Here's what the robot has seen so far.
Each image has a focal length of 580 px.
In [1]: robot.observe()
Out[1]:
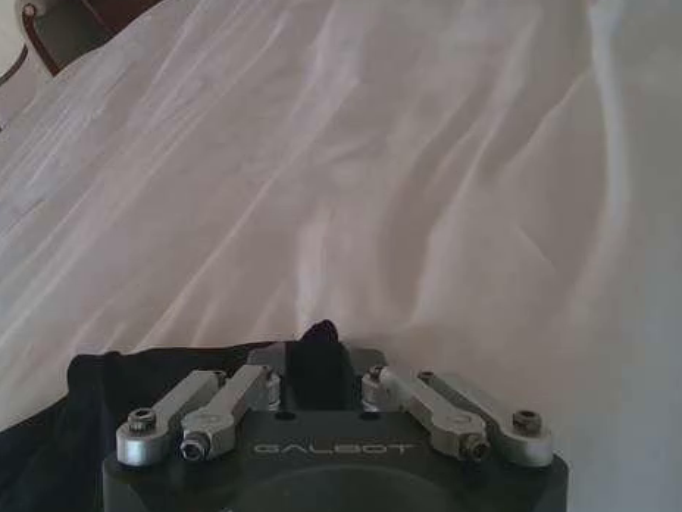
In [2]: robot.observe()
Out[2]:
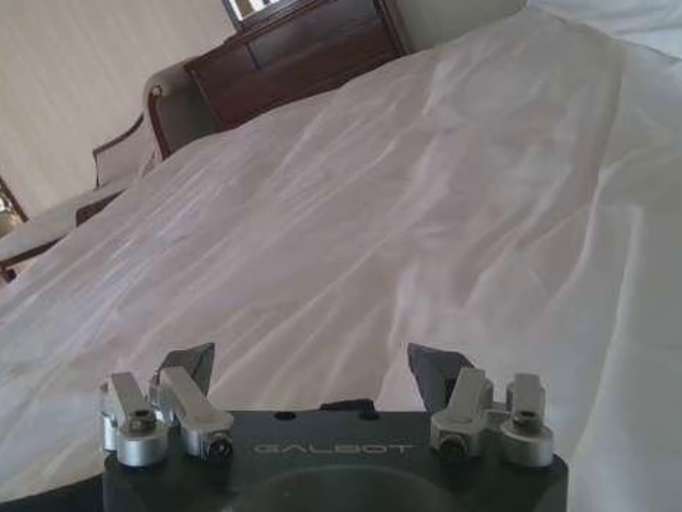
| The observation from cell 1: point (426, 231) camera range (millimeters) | 244 |
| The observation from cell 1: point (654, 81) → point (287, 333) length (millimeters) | 175 |
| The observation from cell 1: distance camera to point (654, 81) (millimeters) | 215 |
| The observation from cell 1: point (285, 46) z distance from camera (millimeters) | 527 |
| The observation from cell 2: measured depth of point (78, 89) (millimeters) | 3802 |
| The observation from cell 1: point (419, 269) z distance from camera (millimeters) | 231 |
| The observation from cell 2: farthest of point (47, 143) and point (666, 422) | point (47, 143) |
